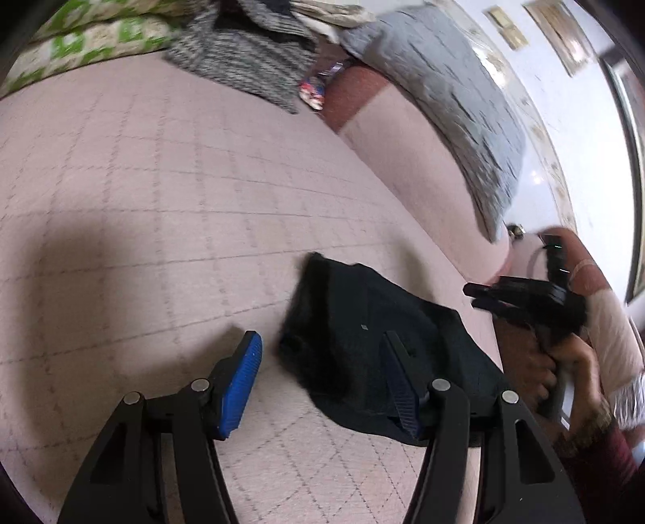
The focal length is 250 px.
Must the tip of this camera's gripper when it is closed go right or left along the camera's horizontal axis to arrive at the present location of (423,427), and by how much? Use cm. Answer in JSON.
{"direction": "right", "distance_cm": 3.1}

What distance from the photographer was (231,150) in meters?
0.193

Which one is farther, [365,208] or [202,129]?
[365,208]

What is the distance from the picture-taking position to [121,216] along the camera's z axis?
9.9 centimetres

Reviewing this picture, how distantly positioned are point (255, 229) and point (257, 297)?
5.2 cm

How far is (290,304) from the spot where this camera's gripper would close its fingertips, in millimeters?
40

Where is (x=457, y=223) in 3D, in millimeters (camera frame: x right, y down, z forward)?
(354, -119, 567)

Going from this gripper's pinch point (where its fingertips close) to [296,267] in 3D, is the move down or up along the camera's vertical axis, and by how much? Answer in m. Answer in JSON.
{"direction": "up", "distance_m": 0.037}

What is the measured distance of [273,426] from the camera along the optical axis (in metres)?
0.109

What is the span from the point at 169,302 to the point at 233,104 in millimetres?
252

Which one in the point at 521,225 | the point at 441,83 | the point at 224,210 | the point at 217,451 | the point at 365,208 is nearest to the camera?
the point at 217,451

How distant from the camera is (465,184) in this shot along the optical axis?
52.1 cm

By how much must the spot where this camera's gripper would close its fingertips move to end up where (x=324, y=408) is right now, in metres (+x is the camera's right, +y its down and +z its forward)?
(0.002, 0.050, 0.004)

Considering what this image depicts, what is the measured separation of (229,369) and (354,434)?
0.360ft

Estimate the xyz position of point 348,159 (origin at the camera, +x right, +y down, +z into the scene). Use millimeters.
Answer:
(49, -195, 407)

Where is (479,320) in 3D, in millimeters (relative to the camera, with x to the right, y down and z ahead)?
(418, 133, 547)

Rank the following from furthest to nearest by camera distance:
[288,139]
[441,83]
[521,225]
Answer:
[521,225] > [441,83] > [288,139]

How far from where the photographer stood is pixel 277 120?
29.1 cm

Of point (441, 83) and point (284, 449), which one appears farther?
point (441, 83)

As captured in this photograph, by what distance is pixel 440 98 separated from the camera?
398 mm

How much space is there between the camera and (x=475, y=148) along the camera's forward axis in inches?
17.38

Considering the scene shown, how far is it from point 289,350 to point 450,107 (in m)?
0.573

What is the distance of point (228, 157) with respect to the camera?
0.186 meters

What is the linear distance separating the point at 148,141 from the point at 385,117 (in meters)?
0.478

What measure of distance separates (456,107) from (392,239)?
1.223 feet

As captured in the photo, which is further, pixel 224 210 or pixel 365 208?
pixel 365 208

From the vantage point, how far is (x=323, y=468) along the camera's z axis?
0.111m
